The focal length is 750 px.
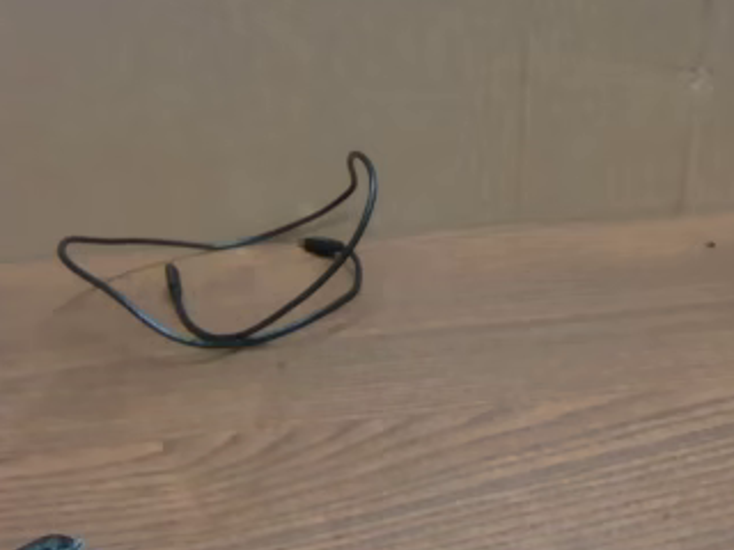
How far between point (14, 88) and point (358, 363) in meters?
0.329

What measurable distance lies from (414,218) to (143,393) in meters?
0.273

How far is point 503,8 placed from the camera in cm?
56.1

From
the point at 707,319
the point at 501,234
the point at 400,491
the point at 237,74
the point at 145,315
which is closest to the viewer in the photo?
the point at 400,491

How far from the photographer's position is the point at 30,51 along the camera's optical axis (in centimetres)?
56.2

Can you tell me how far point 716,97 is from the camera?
59.5 centimetres

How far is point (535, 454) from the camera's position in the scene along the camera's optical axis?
0.365m

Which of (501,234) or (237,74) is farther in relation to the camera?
(501,234)

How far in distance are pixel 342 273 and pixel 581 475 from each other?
26.7cm

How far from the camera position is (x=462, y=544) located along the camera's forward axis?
0.316 metres

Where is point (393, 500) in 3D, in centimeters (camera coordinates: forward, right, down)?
(34.6, 1.3, 10.6)

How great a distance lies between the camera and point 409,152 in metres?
0.603

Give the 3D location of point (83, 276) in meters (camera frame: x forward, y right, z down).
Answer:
(0.589, -0.210, 0.002)

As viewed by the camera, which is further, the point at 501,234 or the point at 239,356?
the point at 501,234

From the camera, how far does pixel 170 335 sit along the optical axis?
0.497 meters

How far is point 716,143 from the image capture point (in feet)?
2.006

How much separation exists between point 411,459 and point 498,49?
34.3 centimetres

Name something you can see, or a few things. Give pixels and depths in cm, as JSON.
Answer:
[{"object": "plain tan wall", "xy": [643, 44], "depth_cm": 57.5}]
